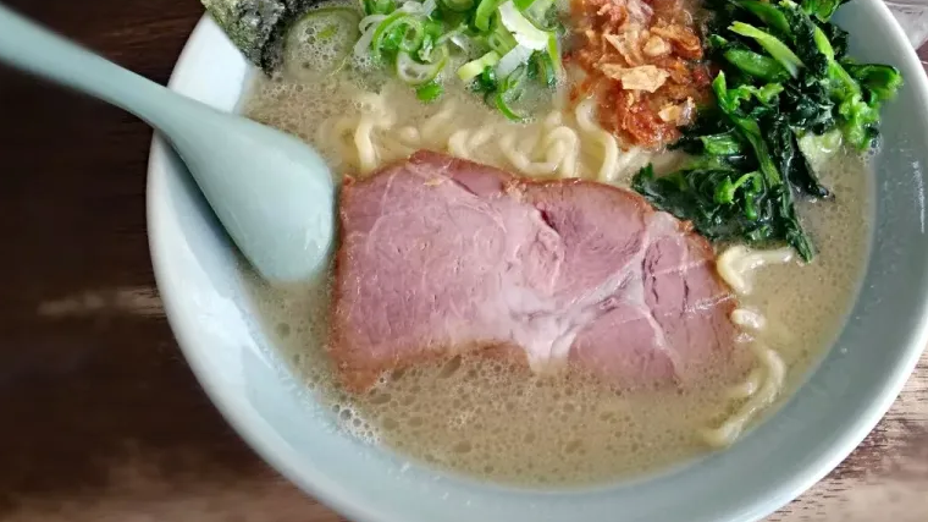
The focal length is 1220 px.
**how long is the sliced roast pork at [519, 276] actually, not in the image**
~10.3 cm

